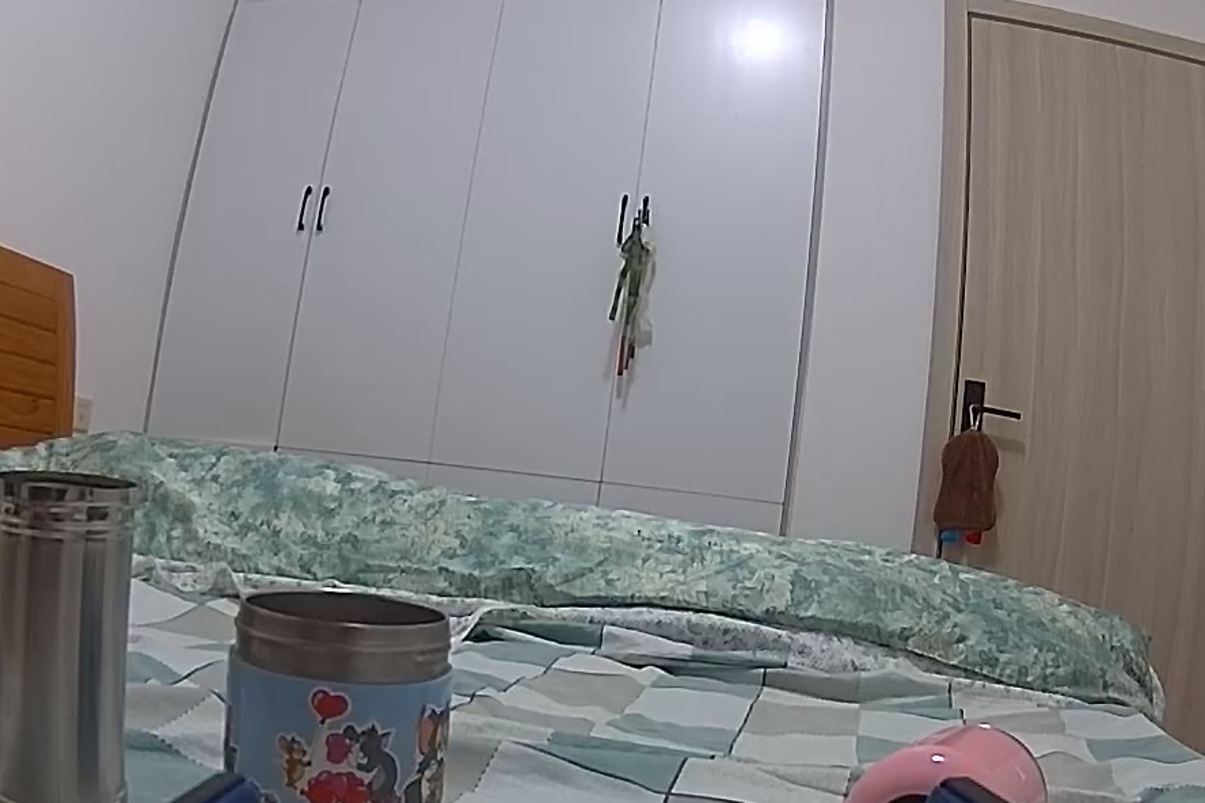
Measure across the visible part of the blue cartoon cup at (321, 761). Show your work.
True size ≈ 7.6 cm
Endpoints: (225, 754), (441, 770)
Size in the image = sqrt((441 - 225)^2 + (770 - 754)^2) = 217 px
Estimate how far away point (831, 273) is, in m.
2.310
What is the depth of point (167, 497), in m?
1.332
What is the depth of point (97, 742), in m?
0.367
